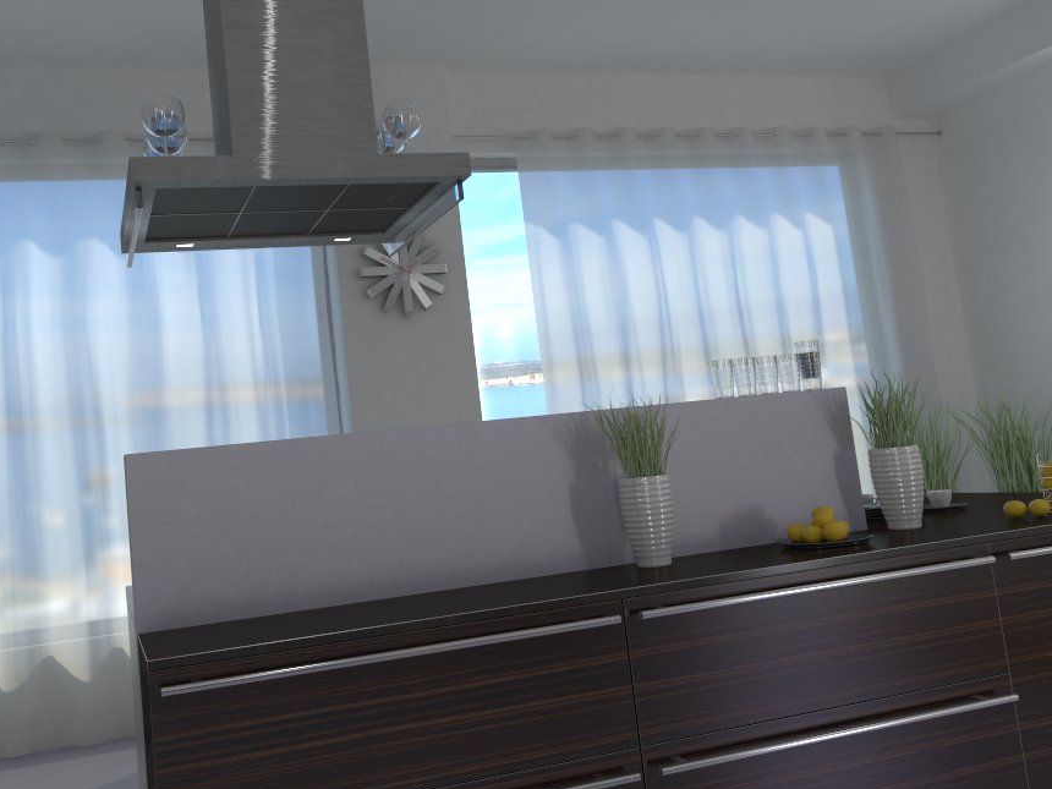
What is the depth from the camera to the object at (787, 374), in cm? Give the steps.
Opposite edges: (786, 354), (790, 391)
Real span across the view: about 11.9 cm
Apparent span = sqrt((790 - 786)^2 + (391 - 354)^2) = 37 px
Focal length: about 1080 px
Distance = focal length * real span / apparent span = 1080 * 11.9 / 37 = 347.4 cm
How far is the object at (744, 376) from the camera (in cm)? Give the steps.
Opposite edges: (741, 357), (745, 395)
Real span across the view: about 12.0 cm
Apparent span = sqrt((745 - 741)^2 + (395 - 357)^2) = 38 px
Distance = focal length * real span / apparent span = 1080 * 12.0 / 38 = 341.1 cm
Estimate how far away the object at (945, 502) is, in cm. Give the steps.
Opposite edges: (924, 503), (967, 504)
Real span across the view: about 15.0 cm
Apparent span = sqrt((967 - 924)^2 + (504 - 503)^2) = 43 px
Distance = focal length * real span / apparent span = 1080 * 15.0 / 43 = 376.7 cm
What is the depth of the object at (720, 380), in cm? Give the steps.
Opposite edges: (719, 359), (723, 397)
Real span across the view: about 11.9 cm
Apparent span = sqrt((723 - 719)^2 + (397 - 359)^2) = 38 px
Distance = focal length * real span / apparent span = 1080 * 11.9 / 38 = 338.2 cm
